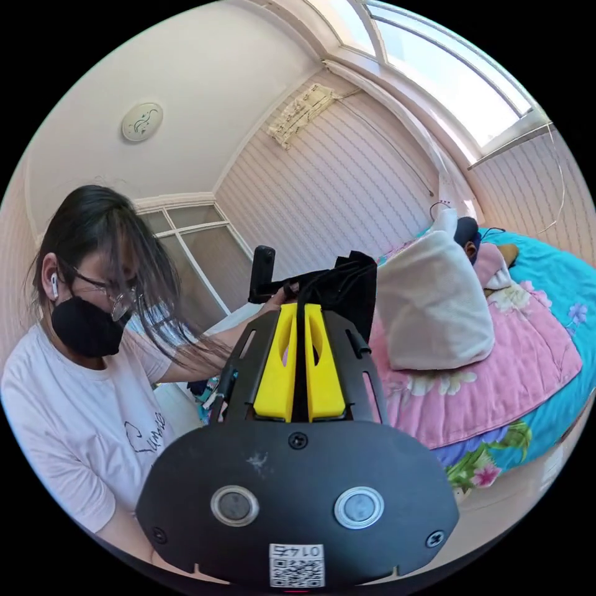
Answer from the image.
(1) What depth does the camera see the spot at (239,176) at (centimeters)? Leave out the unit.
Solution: 213.0
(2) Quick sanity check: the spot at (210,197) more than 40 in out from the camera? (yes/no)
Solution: yes
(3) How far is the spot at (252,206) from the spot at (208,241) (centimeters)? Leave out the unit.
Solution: 85.5
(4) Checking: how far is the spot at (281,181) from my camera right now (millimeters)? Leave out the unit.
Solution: 1957
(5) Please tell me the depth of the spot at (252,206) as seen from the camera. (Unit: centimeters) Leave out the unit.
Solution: 223.9
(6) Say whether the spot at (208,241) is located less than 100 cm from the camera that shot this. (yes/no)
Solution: no
